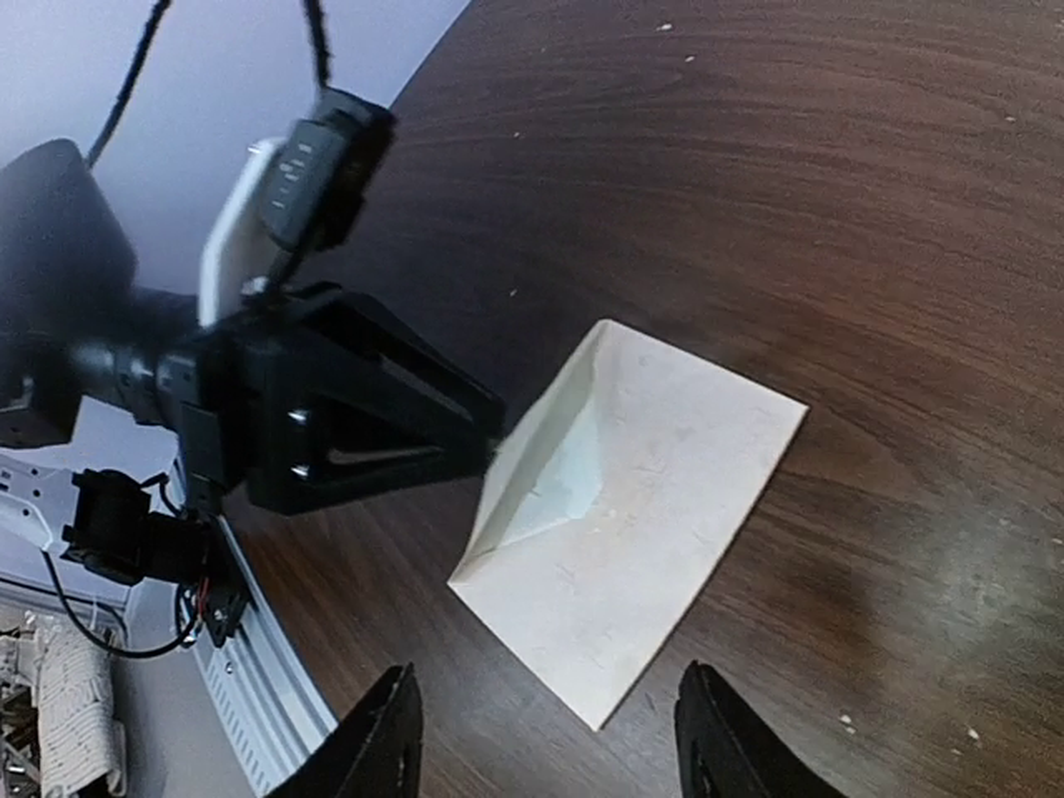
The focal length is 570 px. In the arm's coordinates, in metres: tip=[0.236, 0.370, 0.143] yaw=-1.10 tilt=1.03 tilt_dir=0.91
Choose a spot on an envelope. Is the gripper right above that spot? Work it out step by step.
Envelope: at (640, 499)
Where the gripper would land: (751, 667)
Gap right in the image ≈ -0.041 m
Gap up in the image ≈ 0.077 m
Image right, in the arm's axes = (cos(yaw), sin(yaw)) = (cos(-1.10), sin(-1.10)) = (0.454, -0.891)
Image up, in the arm's axes = (-sin(yaw), cos(yaw)) = (0.891, 0.454)
Move = gap right × image right + gap up × image up = -0.041 × (0.454, -0.891) + 0.077 × (0.891, 0.454) = (0.050, 0.071) m
Goal = tip + move = (0.236, 0.370) + (0.050, 0.071) = (0.286, 0.441) m
Length of the move = √(0.050² + 0.071²) = 0.087 m
Lined up (within 0.02 m)? 0.087 ≥ 0.02, so no
